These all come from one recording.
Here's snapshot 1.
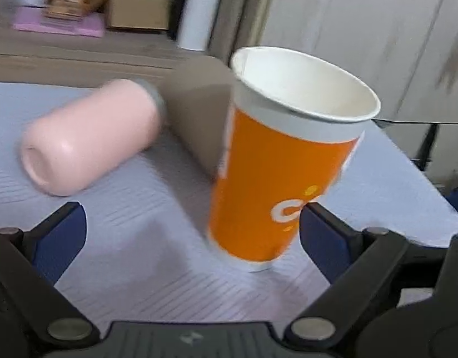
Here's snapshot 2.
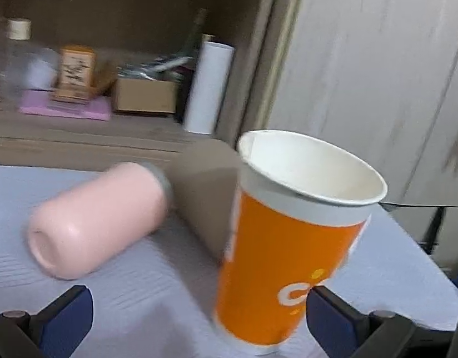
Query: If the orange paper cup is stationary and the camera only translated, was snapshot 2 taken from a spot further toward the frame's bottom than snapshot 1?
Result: no
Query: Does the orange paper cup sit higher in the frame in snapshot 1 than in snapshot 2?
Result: yes
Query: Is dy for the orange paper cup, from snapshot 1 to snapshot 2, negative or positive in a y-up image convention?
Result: negative
